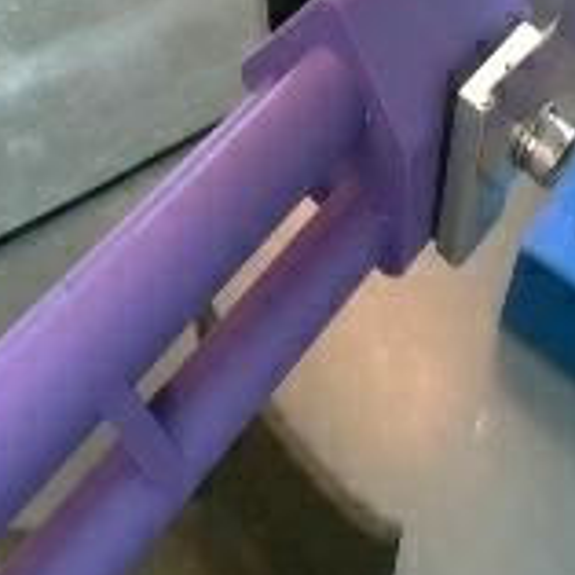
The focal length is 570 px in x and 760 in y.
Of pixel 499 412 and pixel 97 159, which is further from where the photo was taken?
pixel 97 159

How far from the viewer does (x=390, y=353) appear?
0.330 meters

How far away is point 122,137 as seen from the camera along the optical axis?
414 mm

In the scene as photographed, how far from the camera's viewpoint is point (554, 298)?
30.2 cm

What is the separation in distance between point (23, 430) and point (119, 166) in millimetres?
337

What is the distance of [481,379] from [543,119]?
0.750 ft

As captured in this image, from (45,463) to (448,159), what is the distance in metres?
0.087

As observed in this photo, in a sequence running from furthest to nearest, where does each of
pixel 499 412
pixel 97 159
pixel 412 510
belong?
pixel 97 159
pixel 499 412
pixel 412 510

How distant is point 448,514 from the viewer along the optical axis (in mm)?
276

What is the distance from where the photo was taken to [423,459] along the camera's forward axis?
293mm

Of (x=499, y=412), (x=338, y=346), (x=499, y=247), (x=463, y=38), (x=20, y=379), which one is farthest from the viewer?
(x=499, y=247)

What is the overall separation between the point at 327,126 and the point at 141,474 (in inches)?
2.39

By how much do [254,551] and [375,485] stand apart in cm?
6.4

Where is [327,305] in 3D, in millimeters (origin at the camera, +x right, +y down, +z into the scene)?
(9, 3, 129)

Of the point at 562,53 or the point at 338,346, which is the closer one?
the point at 562,53

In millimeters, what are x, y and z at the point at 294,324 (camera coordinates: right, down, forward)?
(2, 6, 124)

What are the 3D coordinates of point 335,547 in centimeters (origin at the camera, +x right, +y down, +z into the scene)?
(1.9, 7.6, 22.7)

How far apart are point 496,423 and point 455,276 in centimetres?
8.5

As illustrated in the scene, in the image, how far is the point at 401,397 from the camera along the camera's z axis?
0.313 meters

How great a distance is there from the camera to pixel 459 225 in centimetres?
12.7

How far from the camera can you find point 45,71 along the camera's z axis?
39.7cm

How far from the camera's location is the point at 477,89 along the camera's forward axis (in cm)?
10.6

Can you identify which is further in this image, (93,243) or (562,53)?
(93,243)
